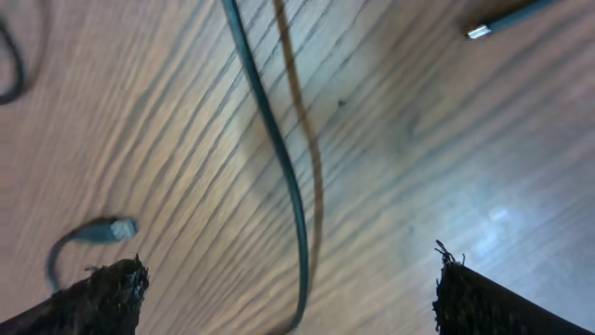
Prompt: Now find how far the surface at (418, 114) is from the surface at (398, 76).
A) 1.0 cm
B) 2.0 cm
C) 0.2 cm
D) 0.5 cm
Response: B)

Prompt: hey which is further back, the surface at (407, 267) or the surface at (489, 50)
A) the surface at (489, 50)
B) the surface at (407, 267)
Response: B)

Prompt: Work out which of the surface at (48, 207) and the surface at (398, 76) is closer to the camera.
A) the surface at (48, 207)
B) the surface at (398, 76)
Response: B)

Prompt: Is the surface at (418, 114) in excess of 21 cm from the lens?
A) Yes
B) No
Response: B)

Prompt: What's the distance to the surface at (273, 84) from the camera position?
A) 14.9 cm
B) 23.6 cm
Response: A)

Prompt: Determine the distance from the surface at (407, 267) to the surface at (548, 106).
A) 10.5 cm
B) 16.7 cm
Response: A)

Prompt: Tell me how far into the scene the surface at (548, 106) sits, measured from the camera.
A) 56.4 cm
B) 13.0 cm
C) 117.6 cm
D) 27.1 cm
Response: B)

